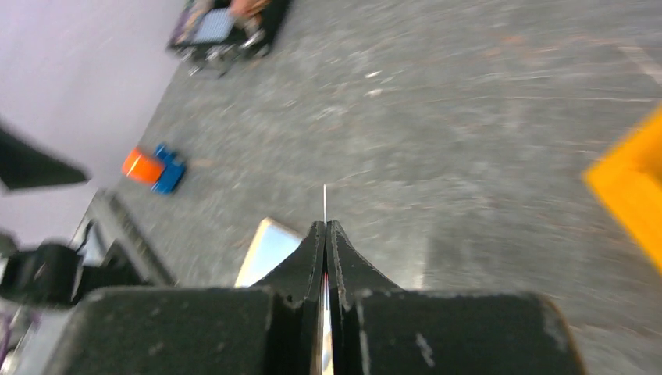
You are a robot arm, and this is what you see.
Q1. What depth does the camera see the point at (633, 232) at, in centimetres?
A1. 18.3 centimetres

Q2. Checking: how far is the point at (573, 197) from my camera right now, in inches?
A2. 9.0 inches

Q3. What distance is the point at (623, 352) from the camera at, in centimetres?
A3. 19.3 centimetres

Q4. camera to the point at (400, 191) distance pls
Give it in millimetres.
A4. 307 millimetres

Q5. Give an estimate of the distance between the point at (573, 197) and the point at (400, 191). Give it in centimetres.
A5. 12.9 centimetres

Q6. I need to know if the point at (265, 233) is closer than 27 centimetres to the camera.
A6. no

